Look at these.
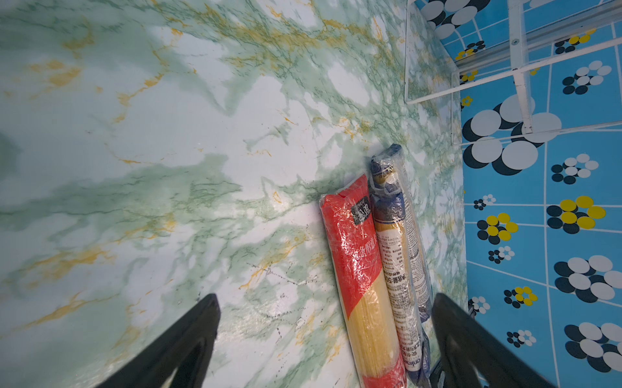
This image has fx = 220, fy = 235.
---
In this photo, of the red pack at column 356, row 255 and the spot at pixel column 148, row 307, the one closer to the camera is the spot at pixel column 148, row 307.
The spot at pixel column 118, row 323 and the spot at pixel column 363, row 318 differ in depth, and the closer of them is the spot at pixel column 118, row 323.
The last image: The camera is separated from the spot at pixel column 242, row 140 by 0.182 metres.
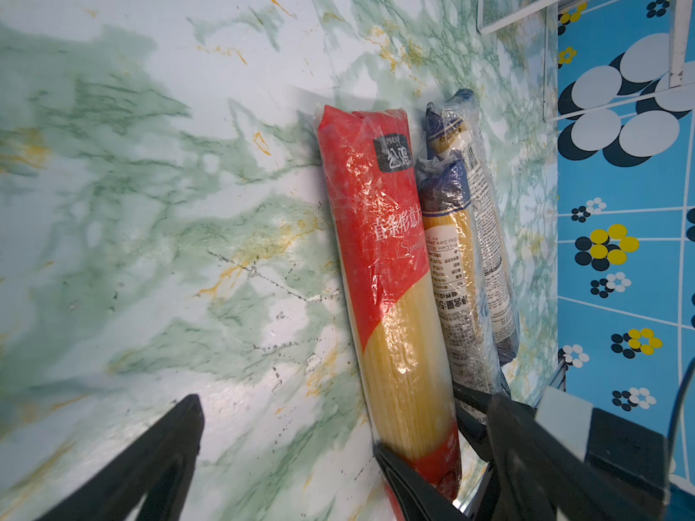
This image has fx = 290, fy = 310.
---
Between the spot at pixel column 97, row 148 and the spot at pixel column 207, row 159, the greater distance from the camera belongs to the spot at pixel column 207, row 159.
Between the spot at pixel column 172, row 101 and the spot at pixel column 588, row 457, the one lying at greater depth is the spot at pixel column 588, row 457.
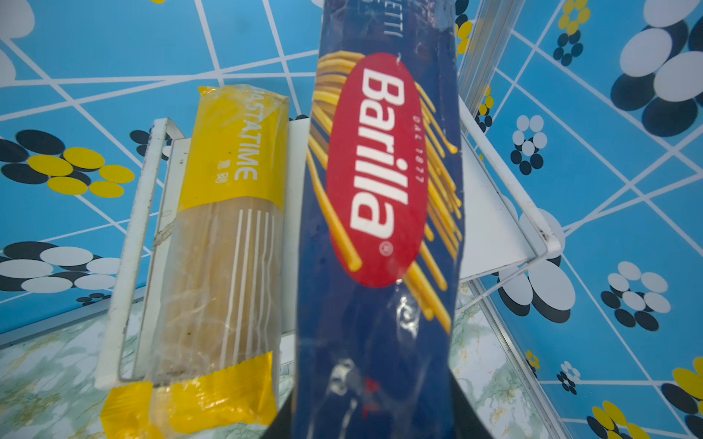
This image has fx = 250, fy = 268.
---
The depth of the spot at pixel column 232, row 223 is 0.162 metres.
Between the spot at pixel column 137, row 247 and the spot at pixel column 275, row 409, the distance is 0.169 metres.
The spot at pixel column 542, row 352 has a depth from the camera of 0.447 metres.
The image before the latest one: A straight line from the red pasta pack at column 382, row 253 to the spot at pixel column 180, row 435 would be 0.116 metres long.
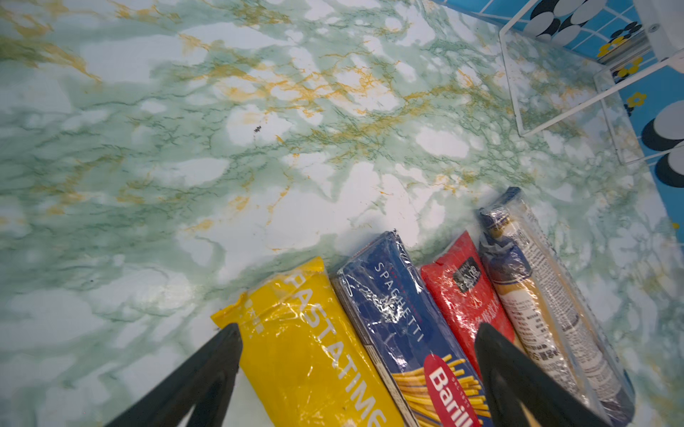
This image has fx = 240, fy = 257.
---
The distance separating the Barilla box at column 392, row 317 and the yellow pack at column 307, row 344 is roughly 0.071 metres.
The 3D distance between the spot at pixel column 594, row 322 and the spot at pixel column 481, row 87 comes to 0.328 metres.
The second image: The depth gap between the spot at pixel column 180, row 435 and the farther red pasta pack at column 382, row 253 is 0.079 metres.
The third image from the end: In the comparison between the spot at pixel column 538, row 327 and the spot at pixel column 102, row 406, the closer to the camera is the spot at pixel column 102, row 406.
